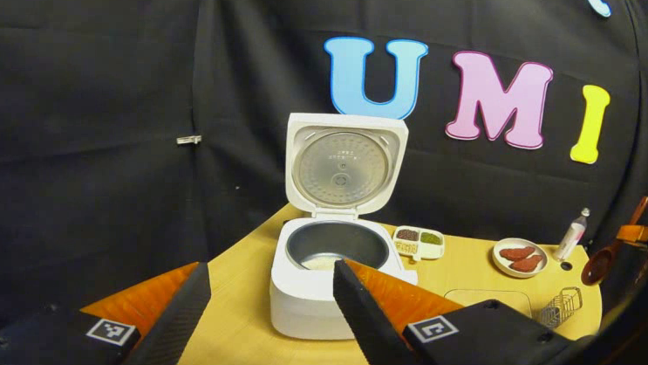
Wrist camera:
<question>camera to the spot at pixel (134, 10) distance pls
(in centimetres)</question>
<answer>55.9 cm</answer>
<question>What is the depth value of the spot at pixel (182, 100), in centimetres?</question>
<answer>87.2 cm</answer>
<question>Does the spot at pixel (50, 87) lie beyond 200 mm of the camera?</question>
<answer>yes</answer>
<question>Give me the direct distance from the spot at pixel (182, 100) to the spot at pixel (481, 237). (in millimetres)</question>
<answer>1225 mm</answer>
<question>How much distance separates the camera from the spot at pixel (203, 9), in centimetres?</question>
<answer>78.1 cm</answer>
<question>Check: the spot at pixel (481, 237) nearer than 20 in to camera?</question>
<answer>no</answer>
